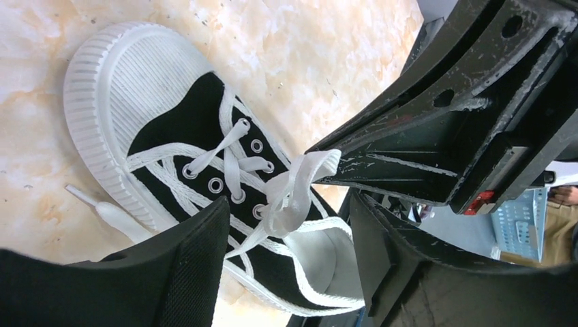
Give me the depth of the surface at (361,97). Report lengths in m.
0.361m
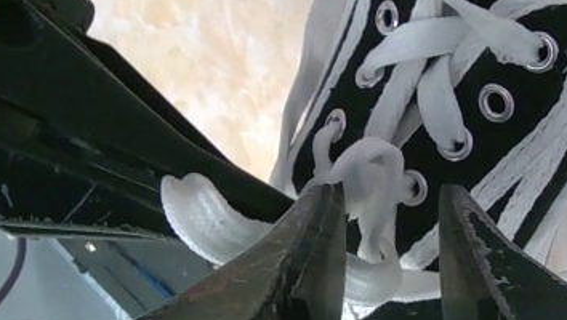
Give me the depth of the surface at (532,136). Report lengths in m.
0.143m
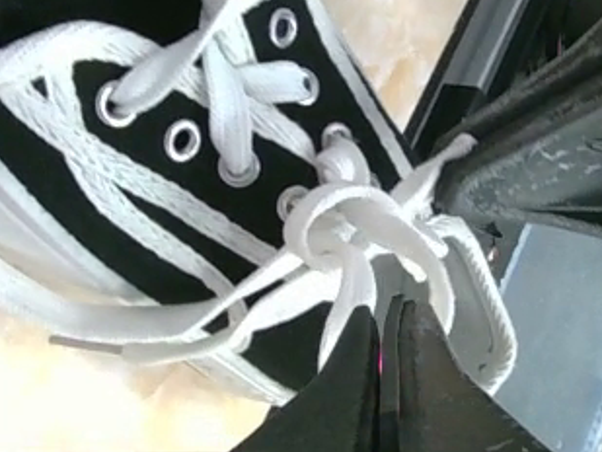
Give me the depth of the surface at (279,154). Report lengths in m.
0.186m
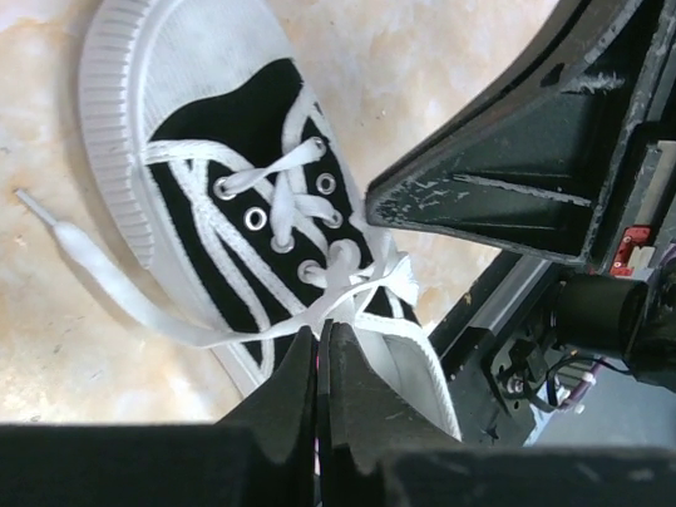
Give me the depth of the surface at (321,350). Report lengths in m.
0.122m
